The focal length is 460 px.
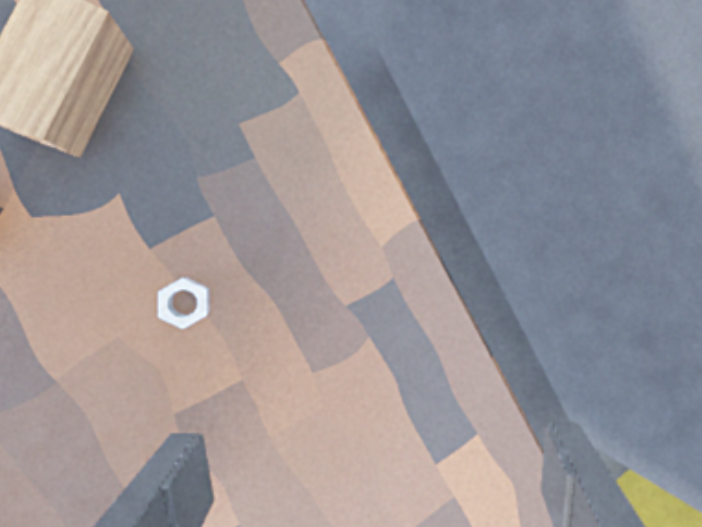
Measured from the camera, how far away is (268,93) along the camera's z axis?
19.4 cm

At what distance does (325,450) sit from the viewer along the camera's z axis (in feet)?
0.658

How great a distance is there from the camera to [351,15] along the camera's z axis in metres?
1.019

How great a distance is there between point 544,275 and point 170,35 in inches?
32.10

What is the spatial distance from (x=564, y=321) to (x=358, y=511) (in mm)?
799

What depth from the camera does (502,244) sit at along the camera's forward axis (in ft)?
3.144

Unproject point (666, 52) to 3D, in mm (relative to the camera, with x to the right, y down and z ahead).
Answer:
(312, -208, 405)

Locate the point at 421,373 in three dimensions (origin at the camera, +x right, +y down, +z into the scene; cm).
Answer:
(3.3, 4.9, 20.6)

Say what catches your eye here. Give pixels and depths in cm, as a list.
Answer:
- nut (168, 308): 18.4 cm
- block (52, 69): 15.7 cm

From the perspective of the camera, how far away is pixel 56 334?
186mm

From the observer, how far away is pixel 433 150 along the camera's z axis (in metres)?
1.033

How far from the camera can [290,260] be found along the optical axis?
197 millimetres

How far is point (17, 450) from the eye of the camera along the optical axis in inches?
7.28
